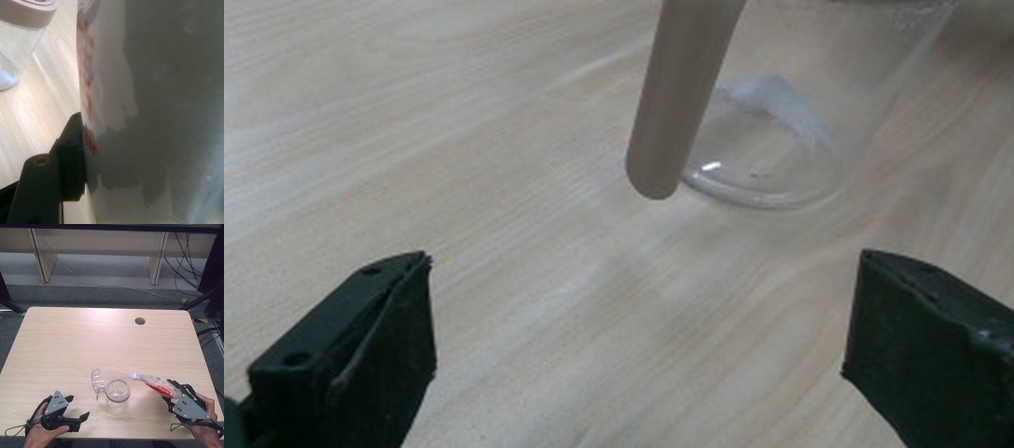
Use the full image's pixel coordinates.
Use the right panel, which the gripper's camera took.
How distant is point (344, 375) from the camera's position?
64 mm

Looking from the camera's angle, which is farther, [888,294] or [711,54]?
[711,54]

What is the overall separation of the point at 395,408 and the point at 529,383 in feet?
0.209

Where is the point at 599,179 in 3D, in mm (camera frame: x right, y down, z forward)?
(-7, -16, 193)

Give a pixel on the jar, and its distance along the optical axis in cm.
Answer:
[823,89], 15.9 cm

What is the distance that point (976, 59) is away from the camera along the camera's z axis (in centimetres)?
28.9

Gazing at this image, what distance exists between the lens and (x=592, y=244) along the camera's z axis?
0.173 m

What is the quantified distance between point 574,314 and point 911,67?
121mm

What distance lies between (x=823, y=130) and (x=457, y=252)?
117mm

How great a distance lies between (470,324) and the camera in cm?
14.8

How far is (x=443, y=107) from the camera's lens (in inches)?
8.16

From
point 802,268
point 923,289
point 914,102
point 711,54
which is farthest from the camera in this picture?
point 914,102

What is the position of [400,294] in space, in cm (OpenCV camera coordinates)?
(-3.3, 1.1, 8.0)

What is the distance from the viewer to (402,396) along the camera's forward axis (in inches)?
3.19

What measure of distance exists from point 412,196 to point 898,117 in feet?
0.666

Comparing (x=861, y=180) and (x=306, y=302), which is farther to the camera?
(x=861, y=180)

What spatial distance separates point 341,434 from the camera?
0.063 meters

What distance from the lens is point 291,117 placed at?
0.632 ft
